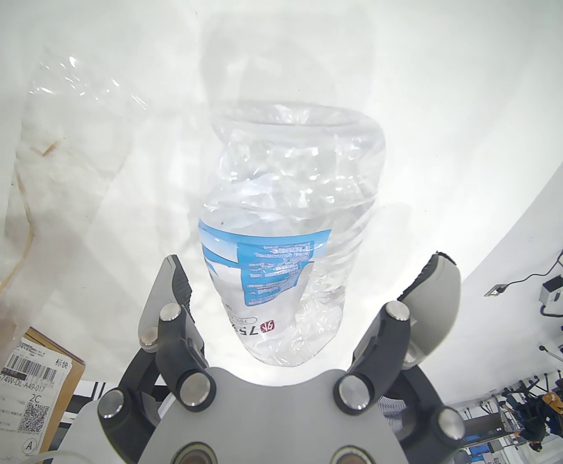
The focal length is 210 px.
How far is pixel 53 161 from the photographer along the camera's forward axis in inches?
4.03

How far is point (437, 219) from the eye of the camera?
0.140m

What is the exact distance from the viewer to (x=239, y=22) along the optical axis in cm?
7.4

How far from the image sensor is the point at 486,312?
4.094ft

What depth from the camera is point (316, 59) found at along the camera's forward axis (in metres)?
0.083

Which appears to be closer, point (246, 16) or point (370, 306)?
point (246, 16)

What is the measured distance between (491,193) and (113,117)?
0.218 m

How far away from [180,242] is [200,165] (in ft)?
0.194

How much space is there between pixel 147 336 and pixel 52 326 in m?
0.226

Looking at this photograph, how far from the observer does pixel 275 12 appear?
0.072 metres

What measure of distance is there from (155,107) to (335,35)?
8.2cm

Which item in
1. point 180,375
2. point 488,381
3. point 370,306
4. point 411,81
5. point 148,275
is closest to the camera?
point 180,375

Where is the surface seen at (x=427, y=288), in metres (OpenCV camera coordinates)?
(0.057, 0.021, 0.080)

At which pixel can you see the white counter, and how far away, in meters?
[440,131], 0.102 meters

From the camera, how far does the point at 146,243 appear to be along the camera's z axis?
14.2 cm

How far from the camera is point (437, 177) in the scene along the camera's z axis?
119 mm

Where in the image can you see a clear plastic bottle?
(289, 212)

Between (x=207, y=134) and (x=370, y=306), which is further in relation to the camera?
(x=370, y=306)

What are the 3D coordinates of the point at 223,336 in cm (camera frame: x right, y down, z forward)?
(-6.0, 11.3, 23.2)
